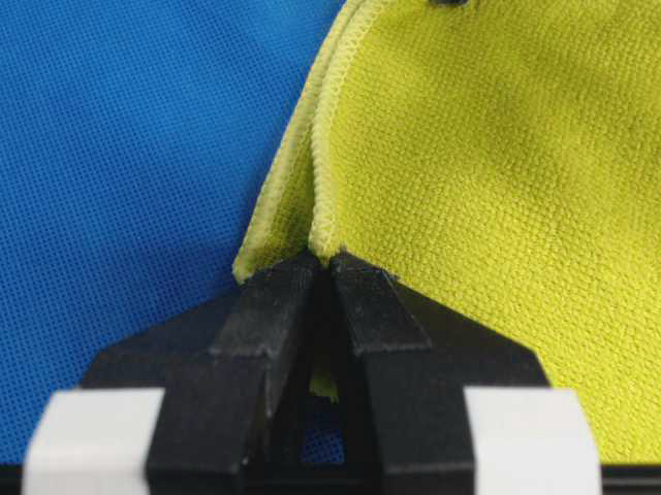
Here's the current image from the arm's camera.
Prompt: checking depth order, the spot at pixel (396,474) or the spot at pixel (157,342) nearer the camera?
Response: The spot at pixel (396,474).

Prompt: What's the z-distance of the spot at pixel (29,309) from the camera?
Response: 6.4 in.

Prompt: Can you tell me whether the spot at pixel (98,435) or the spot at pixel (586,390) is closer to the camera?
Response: The spot at pixel (98,435).

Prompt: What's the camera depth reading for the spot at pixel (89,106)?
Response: 7.1 in.

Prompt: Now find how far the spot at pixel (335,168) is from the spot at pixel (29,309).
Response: 3.3 in.

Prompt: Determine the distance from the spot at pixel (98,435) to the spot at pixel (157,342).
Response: 0.9 in.

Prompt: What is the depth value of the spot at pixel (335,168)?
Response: 6.5 in.

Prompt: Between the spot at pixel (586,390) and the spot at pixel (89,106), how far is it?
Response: 5.8 in.

